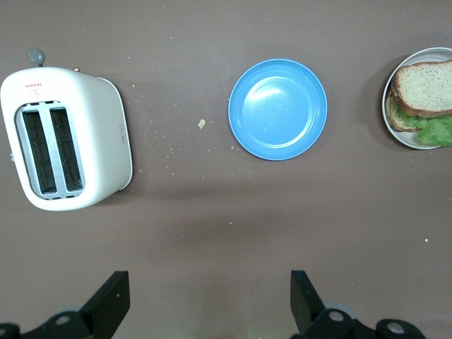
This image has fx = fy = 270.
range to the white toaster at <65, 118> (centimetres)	42.5
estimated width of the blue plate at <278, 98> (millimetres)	198
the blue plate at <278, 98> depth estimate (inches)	21.9
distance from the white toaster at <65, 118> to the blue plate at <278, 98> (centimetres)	38.7
